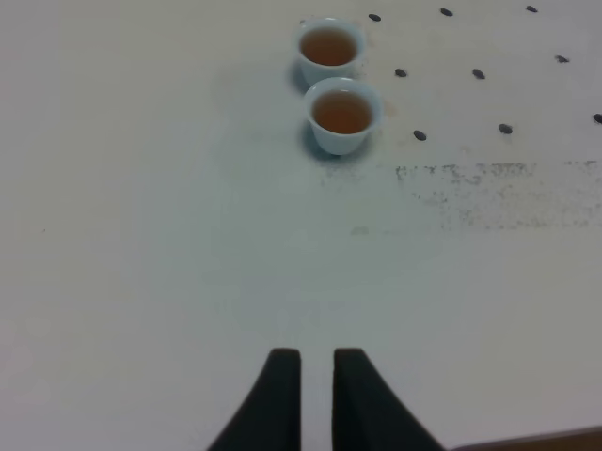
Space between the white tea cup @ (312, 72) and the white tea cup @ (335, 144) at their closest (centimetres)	1.6
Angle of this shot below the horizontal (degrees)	56
